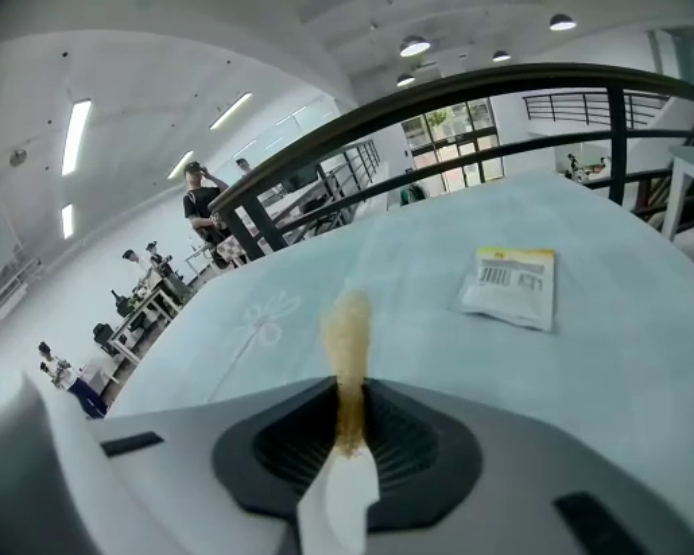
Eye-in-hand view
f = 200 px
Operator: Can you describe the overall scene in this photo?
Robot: A gripper is held over a pale blue tabletop with a faint flower drawing on it, in a large white room with ceiling lights. Dark railings run behind the table, and several people and workstations can be seen in the background on the left.
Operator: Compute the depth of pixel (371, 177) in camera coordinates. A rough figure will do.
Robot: About 4051 mm
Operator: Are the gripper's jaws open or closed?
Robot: The jaws look closed around a thin object with a tan, bristle-like tip.
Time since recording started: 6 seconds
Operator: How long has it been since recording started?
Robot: 6 seconds
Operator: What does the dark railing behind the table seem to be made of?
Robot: It seems to be made of dark painted metal.
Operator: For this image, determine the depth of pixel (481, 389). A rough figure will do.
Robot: About 119 mm
